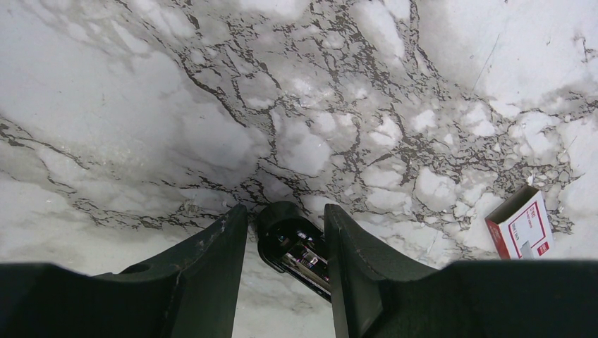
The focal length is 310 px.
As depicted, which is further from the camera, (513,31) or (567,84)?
(567,84)

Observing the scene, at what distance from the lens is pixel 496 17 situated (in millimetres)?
159

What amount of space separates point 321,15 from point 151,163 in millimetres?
97

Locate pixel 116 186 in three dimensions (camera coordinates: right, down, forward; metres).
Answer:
(-0.080, 0.006, 0.130)

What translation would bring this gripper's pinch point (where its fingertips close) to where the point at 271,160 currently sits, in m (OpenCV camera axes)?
(-0.007, -0.024, -0.001)

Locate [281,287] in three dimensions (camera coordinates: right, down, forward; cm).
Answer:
(-1.2, 6.7, 17.8)

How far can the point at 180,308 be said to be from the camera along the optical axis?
0.07m

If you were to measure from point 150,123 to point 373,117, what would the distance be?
0.10 meters

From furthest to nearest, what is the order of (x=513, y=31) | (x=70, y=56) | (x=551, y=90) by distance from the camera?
1. (x=551, y=90)
2. (x=513, y=31)
3. (x=70, y=56)

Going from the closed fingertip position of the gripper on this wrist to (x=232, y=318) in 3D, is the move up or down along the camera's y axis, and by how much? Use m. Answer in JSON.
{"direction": "down", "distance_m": 0.038}

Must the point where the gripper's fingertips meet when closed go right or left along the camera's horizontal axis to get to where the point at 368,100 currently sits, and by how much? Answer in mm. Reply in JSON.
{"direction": "right", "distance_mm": 41}

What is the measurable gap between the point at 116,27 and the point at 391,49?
0.12 m

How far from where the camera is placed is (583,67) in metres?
0.19

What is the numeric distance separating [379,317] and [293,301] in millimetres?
138

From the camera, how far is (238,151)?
0.464 ft

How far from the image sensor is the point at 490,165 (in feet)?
0.65

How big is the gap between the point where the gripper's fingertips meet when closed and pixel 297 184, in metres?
0.02

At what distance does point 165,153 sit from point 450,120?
0.15m

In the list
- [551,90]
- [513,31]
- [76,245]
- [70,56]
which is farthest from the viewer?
[551,90]

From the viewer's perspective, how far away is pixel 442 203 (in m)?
0.20

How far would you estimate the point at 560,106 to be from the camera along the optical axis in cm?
19.9

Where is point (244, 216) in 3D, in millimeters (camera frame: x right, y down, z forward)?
(-27, 20, 142)

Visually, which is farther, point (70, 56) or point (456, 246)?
point (456, 246)

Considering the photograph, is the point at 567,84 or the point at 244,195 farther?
the point at 567,84

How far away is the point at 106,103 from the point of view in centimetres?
11.8

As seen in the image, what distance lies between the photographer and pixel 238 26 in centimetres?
12.3

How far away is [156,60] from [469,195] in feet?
0.64
